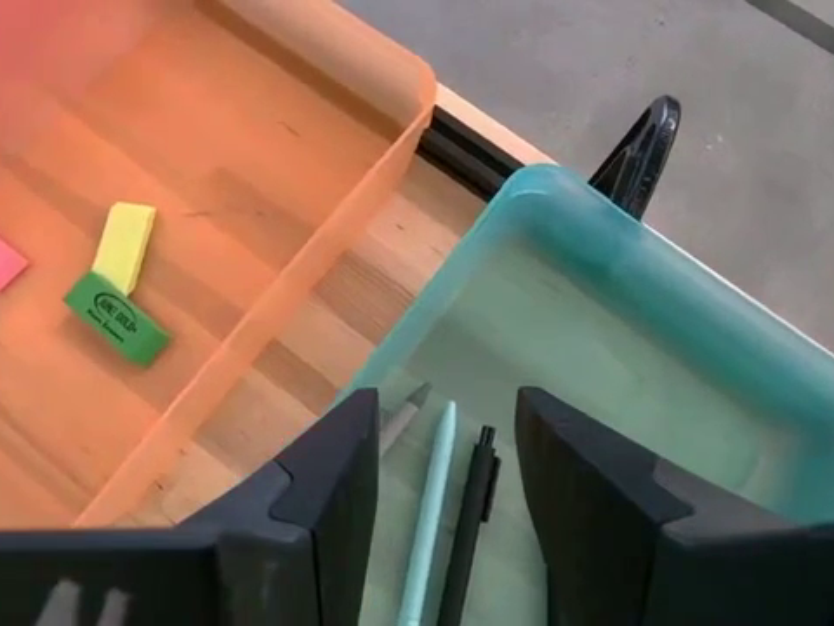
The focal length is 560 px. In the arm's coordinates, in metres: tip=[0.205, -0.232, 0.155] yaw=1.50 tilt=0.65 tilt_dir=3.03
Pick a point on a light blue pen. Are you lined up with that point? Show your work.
Light blue pen: at (447, 428)
Spot straight below the gripper: (414, 452)
Error right in the image ≈ 0.016 m
Error up in the image ≈ 0.011 m
Image right, in the arm's axes = (cos(yaw), sin(yaw)) = (cos(1.50), sin(1.50)) = (0.071, 0.997)
Image up, in the arm's axes = (-sin(yaw), cos(yaw)) = (-0.997, 0.071)
Move = error right × image right + error up × image up = 0.016 × (0.071, 0.997) + 0.011 × (-0.997, 0.071) = (-0.010, 0.017) m
Goal = tip + move = (0.205, -0.232) + (-0.010, 0.017) = (0.195, -0.215) m
Length of the move = √((-0.010)² + 0.017²) = 0.01972 m
Lined up (within 0.02 m)? 0.01972 < 0.02, so yes
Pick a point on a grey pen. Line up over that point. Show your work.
Grey pen: at (397, 423)
Spot straight below the gripper: (414, 452)
Error right in the image ≈ -0.008 m
Error up in the image ≈ 0.013 m
Image right, in the arm's axes = (cos(yaw), sin(yaw)) = (cos(1.50), sin(1.50)) = (0.071, 0.997)
Image up, in the arm's axes = (-sin(yaw), cos(yaw)) = (-0.997, 0.071)
Move = error right × image right + error up × image up = -0.008 × (0.071, 0.997) + 0.013 × (-0.997, 0.071) = (-0.014, -0.007) m
Goal = tip + move = (0.205, -0.232) + (-0.014, -0.007) = (0.191, -0.239) m
Length of the move = √((-0.014)² + (-0.007)²) = 0.016 m
Lined up before the move (within 0.02 m)? 0.016 < 0.02, so yes
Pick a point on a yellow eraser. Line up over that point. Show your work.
Yellow eraser: at (125, 233)
Spot straight below the gripper: (414, 452)
Error right in the image ≈ -0.143 m
Error up in the image ≈ 0.104 m
Image right, in the arm's axes = (cos(yaw), sin(yaw)) = (cos(1.50), sin(1.50)) = (0.071, 0.997)
Image up, in the arm's axes = (-sin(yaw), cos(yaw)) = (-0.997, 0.071)
Move = error right × image right + error up × image up = -0.143 × (0.071, 0.997) + 0.104 × (-0.997, 0.071) = (-0.114, -0.135) m
Goal = tip + move = (0.205, -0.232) + (-0.114, -0.135) = (0.091, -0.367) m
Length of the move = √((-0.114)² + (-0.135)²) = 0.177 m
Lined up before the move (within 0.02 m)? 0.177 ≥ 0.02, so no
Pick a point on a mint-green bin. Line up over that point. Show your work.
Mint-green bin: at (567, 305)
Spot straight below the gripper: (414, 452)
Error right in the image ≈ 0.079 m
Error up in the image ≈ 0.074 m
Image right, in the arm's axes = (cos(yaw), sin(yaw)) = (cos(1.50), sin(1.50)) = (0.071, 0.997)
Image up, in the arm's axes = (-sin(yaw), cos(yaw)) = (-0.997, 0.071)
Move = error right × image right + error up × image up = 0.079 × (0.071, 0.997) + 0.074 × (-0.997, 0.071) = (-0.068, 0.084) m
Goal = tip + move = (0.205, -0.232) + (-0.068, 0.084) = (0.137, -0.148) m
Length of the move = √((-0.068)² + 0.084²) = 0.108 m
Lined up before the move (within 0.02 m)? 0.108 ≥ 0.02, so no
